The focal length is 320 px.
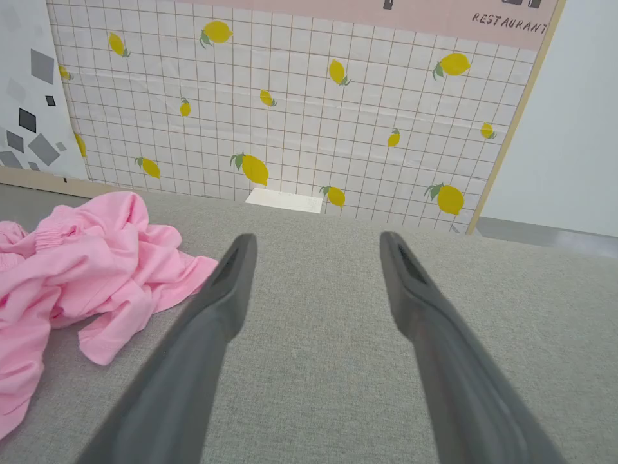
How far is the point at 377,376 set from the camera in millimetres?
237

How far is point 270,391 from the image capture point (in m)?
0.220

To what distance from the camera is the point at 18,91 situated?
34.32 inches

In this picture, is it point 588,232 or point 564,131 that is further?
point 588,232

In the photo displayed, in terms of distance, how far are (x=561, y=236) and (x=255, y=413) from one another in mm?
1321

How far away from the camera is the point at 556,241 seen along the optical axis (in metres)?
1.126

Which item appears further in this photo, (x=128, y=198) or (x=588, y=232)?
(x=588, y=232)

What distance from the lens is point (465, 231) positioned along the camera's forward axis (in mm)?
961

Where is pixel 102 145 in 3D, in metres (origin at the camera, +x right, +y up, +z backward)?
(-0.641, 0.270, -0.945)

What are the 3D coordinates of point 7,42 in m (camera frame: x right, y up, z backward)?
(-0.841, 0.526, -0.798)

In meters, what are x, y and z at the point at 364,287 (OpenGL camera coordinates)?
(0.055, -0.055, -0.316)

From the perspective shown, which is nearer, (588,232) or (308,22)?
(308,22)

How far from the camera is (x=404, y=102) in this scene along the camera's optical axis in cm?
79.2

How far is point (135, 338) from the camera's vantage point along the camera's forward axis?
244 mm

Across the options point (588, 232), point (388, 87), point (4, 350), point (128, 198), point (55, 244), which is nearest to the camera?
point (4, 350)

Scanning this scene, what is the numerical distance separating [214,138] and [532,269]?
815mm

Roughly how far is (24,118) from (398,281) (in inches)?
50.80

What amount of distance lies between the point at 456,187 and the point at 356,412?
0.821 m

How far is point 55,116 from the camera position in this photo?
90.5cm

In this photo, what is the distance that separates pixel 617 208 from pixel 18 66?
1944 millimetres

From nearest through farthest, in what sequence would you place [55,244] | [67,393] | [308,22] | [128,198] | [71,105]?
[67,393]
[55,244]
[128,198]
[308,22]
[71,105]

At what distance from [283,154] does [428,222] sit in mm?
480

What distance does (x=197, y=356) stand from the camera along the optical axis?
0.067m
